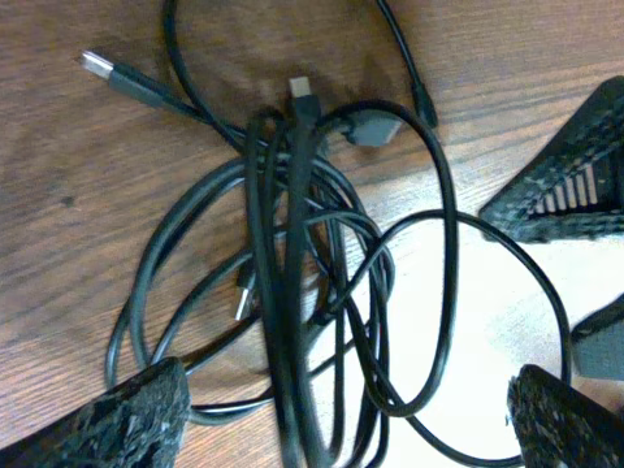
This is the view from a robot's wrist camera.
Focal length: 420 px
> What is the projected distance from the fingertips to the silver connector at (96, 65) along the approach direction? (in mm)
about 67 millimetres
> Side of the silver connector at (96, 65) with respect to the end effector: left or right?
left
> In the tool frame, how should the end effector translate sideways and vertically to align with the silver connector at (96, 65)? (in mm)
80 millimetres to the left and 62 millimetres up
